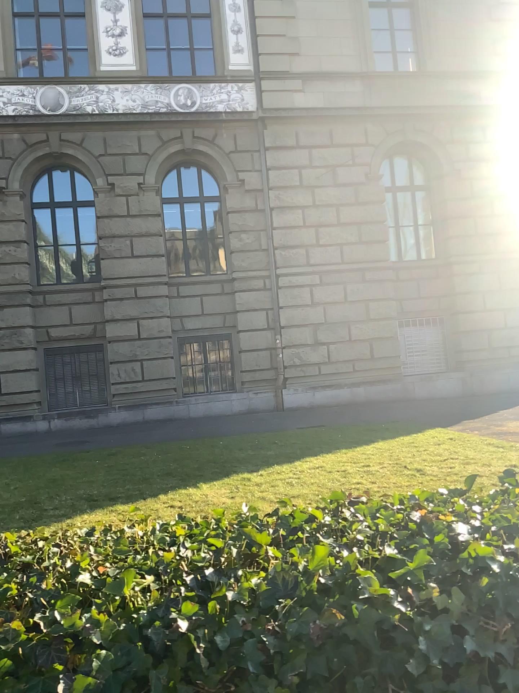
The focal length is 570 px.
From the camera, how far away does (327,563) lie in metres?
1.43

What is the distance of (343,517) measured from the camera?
5.80 feet

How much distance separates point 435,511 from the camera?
165cm

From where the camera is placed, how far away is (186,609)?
1264 mm

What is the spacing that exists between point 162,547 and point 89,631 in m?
0.36

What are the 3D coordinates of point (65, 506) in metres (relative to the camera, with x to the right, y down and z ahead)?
(-1.60, 1.38, 4.75)

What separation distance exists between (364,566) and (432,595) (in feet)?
0.58

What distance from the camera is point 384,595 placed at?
4.36 ft

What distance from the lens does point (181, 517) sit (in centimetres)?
183

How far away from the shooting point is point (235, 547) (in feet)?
5.15

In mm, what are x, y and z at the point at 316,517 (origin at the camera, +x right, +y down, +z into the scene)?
(180, 554, 1789)

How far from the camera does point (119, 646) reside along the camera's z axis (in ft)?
3.85

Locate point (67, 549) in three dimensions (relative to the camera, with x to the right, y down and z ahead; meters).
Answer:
(-0.54, 0.60, 1.64)

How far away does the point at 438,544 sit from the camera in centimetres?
154
